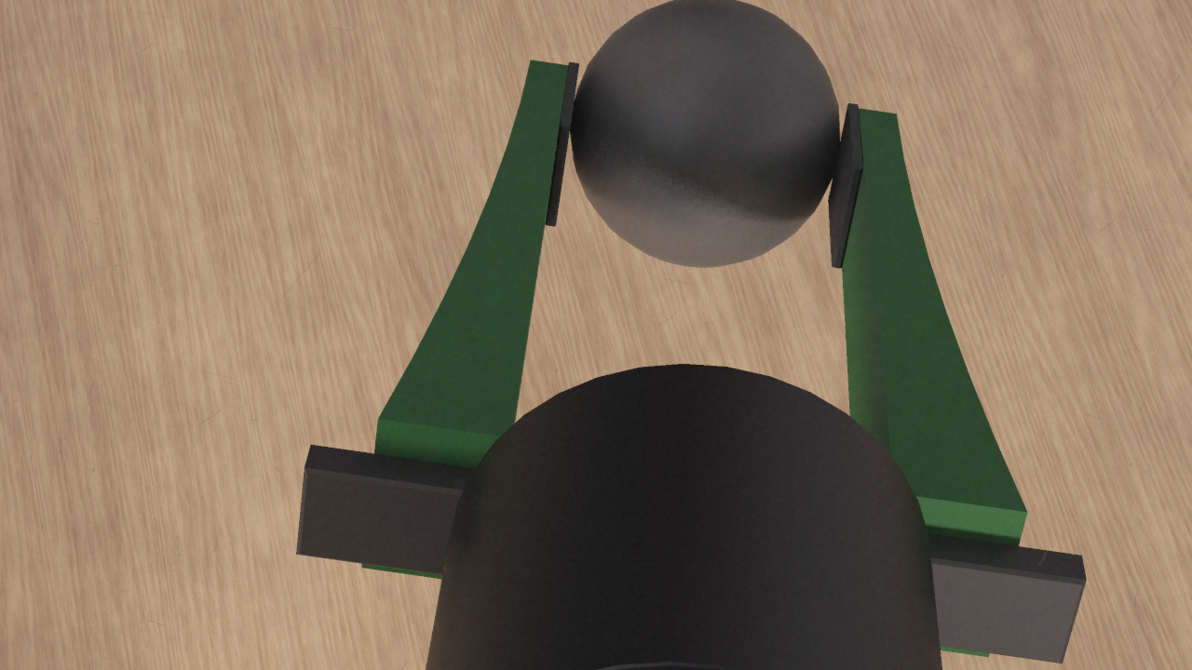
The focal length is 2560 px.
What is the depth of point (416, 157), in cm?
166.3
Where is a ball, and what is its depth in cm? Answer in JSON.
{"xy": [705, 132], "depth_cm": 38.5}
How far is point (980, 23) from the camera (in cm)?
171.0
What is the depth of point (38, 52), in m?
1.711
